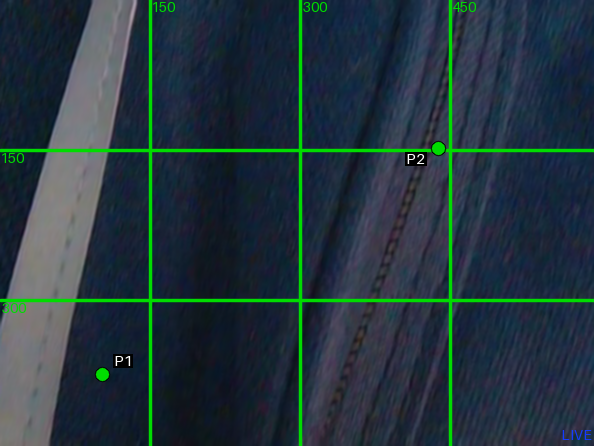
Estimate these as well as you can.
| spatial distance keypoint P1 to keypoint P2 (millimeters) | 59 |
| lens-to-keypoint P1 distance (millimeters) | 103 |
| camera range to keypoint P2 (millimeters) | 85 |
